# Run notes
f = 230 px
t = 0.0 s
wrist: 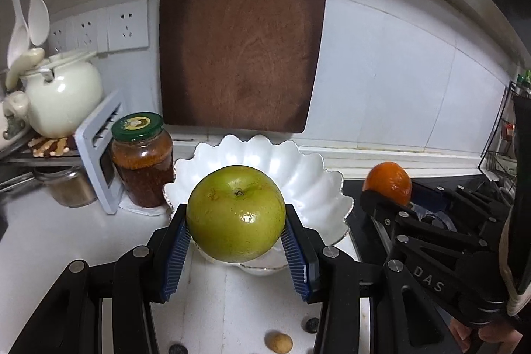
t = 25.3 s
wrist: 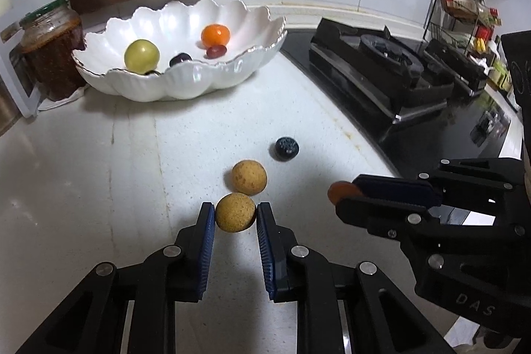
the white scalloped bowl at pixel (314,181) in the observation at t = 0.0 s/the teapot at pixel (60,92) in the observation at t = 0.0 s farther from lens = white scalloped bowl
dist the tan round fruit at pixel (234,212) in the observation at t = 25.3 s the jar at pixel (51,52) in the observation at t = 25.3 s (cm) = 30.2
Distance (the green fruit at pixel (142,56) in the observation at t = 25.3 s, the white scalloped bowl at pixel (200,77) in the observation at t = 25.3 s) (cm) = 11.6
